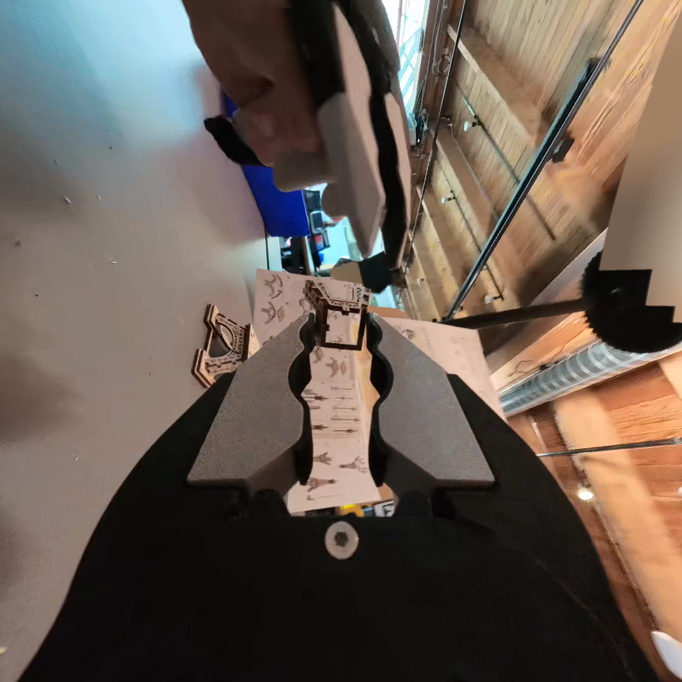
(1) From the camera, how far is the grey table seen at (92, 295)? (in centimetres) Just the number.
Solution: 14.6
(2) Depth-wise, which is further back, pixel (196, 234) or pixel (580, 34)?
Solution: pixel (580, 34)
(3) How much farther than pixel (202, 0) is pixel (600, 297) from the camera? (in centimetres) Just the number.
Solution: 86.4
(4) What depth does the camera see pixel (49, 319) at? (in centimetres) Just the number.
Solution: 12.2
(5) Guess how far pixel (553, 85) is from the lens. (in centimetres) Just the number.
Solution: 289.5
